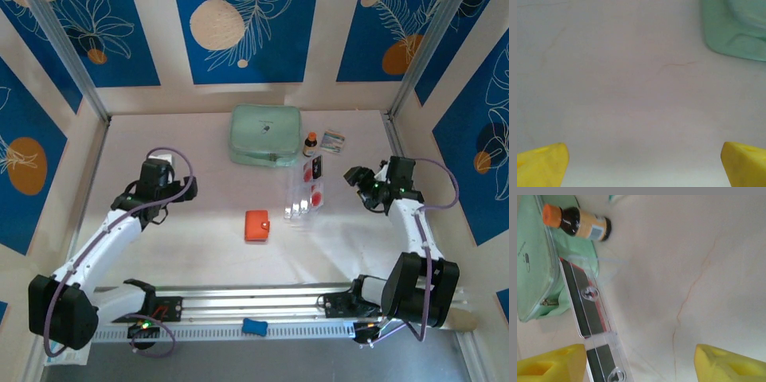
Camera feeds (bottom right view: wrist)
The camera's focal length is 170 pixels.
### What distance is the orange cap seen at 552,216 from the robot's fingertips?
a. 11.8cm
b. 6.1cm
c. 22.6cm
c

